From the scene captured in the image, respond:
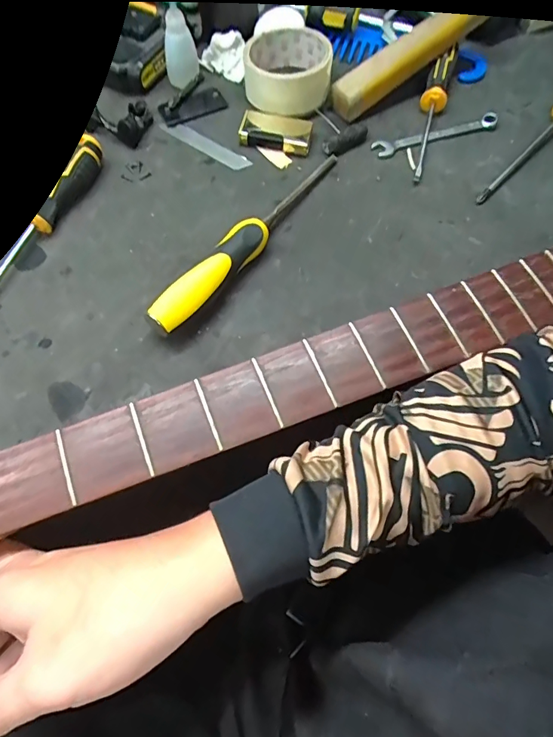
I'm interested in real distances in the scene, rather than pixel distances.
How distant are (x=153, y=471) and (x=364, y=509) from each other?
125 mm

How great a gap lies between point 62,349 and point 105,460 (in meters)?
0.13

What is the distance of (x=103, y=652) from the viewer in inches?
7.51

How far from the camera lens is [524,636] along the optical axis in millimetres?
225

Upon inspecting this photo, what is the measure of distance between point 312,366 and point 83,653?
0.642 ft

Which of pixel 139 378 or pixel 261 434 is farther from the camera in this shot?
pixel 139 378

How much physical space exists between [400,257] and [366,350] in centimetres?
12.7

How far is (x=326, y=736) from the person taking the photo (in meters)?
0.29

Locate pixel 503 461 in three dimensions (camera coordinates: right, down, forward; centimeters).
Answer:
(12.6, 5.2, 23.8)

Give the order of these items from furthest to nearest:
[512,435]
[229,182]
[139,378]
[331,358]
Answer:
[229,182]
[139,378]
[331,358]
[512,435]

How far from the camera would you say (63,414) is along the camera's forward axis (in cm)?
31.9

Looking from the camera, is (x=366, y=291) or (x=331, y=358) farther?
(x=366, y=291)

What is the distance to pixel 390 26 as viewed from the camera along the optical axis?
50.6 centimetres

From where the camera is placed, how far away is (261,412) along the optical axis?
27.5 cm

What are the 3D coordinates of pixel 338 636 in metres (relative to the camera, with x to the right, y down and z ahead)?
(0.050, 0.219, 0.347)

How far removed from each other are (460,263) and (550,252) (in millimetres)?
67

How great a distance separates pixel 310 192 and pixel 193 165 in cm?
11.9

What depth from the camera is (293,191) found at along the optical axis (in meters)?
0.40

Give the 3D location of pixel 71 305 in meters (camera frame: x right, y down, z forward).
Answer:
(-0.169, -0.052, 0.353)

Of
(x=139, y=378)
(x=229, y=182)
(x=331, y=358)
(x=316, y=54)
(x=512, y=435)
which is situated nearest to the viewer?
(x=512, y=435)

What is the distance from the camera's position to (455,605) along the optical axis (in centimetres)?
28.4

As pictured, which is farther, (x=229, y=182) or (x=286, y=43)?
(x=286, y=43)

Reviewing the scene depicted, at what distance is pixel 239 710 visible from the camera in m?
0.40
